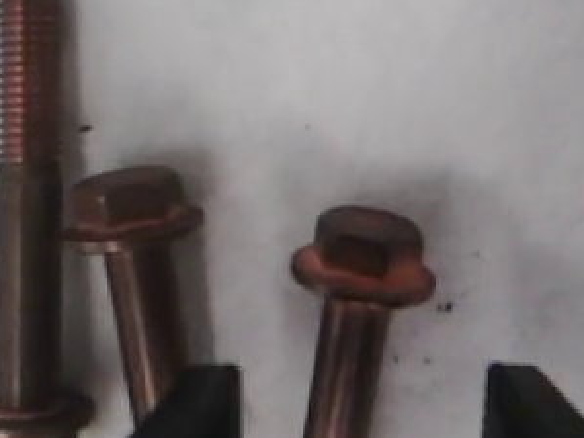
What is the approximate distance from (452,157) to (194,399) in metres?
0.059

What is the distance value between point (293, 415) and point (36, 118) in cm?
6.2

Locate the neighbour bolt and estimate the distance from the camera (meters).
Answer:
[139, 276], 0.149 meters

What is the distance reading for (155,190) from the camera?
0.148m

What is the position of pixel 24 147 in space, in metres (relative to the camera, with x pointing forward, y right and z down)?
(0.148, -0.040, -0.011)

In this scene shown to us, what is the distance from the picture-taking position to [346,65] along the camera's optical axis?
0.145 m

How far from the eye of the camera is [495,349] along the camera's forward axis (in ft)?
0.485

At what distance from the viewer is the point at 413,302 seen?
0.459 ft

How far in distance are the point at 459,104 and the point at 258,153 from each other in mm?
32

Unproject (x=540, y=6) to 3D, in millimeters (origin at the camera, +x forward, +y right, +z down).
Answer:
(136, 36, -31)

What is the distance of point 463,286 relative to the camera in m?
0.147

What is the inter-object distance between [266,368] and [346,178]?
3.4 cm

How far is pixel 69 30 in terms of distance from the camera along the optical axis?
0.153 metres

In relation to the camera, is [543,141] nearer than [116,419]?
Yes

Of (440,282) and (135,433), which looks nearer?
(135,433)

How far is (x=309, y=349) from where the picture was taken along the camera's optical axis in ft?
0.504

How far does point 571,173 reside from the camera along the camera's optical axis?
14.0 centimetres

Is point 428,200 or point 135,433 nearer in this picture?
point 135,433
